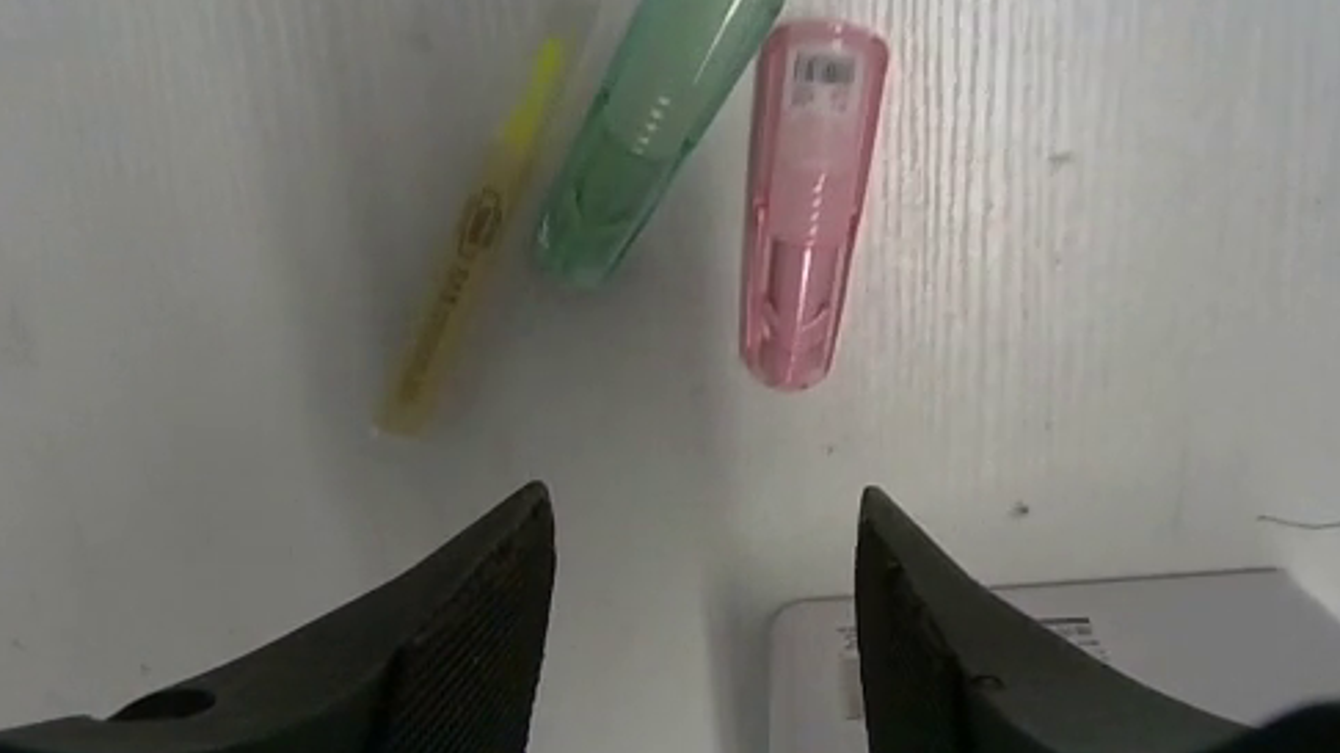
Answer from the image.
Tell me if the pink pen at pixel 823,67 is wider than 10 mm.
yes
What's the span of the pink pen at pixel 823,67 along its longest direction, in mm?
85 mm
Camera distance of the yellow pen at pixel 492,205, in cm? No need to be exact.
25 cm
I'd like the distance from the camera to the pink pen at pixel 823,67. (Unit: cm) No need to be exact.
24 cm
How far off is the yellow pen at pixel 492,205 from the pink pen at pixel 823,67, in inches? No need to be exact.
3 in
